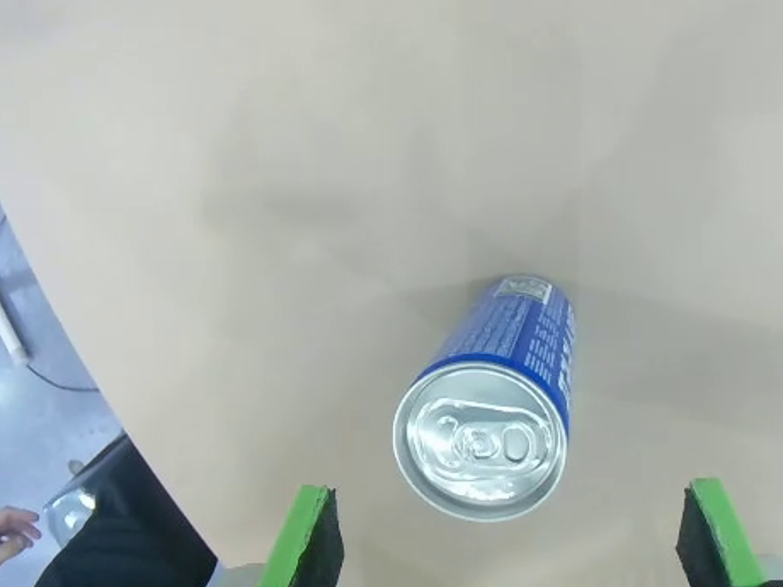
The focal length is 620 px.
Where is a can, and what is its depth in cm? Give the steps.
Position in the image: (484, 416)
Edges: (407, 392), (569, 402)
Size in pixels = sqrt((569 - 407)^2 + (402 - 392)^2) = 162 px
Physical size: about 4.7 cm
Depth = focal length * physical size / size in pixels = 620 * 4.7 / 162 = 18.0 cm
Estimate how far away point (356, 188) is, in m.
0.297
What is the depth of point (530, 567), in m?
0.340
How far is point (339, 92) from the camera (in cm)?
28.5
